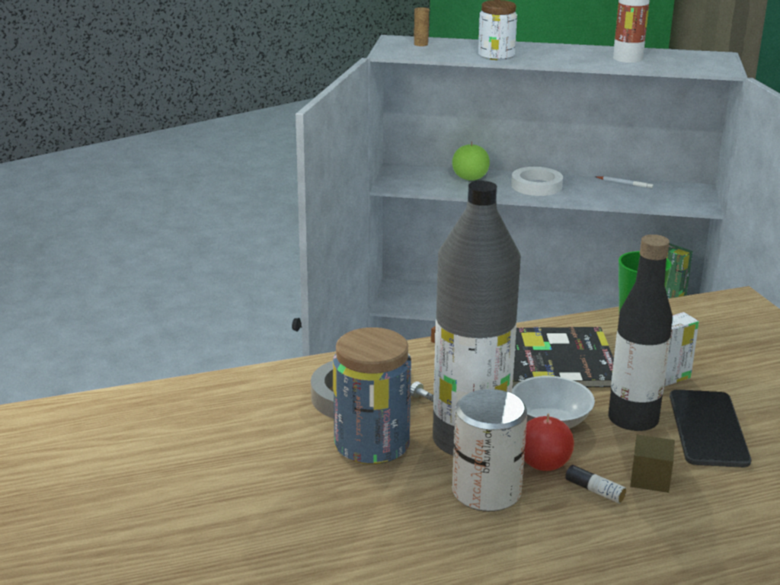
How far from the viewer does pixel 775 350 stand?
1541mm

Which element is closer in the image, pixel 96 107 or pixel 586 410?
pixel 586 410

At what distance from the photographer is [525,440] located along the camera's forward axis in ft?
4.195

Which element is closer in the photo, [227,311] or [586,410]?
[586,410]

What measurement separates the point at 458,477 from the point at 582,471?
140mm

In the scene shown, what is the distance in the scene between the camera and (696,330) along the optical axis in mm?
1445

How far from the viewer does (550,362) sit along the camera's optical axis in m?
1.488

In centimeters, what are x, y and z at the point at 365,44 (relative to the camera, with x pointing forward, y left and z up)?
(507.7, 10.7, 107.1)

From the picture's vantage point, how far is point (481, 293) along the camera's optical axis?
1223mm

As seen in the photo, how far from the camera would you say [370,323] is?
2687 millimetres

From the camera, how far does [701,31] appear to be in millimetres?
4414

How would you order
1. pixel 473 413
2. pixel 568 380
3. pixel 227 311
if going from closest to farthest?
1. pixel 473 413
2. pixel 568 380
3. pixel 227 311

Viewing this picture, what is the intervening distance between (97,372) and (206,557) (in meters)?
1.919

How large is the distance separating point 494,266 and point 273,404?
358mm

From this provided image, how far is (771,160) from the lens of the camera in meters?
2.235

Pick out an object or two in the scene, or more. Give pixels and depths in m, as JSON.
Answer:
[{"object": "bottle", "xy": [474, 309], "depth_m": 1.232}]

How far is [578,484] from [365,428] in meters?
0.238

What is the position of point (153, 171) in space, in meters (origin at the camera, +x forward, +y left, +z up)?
(4.250, 0.855, 0.439)
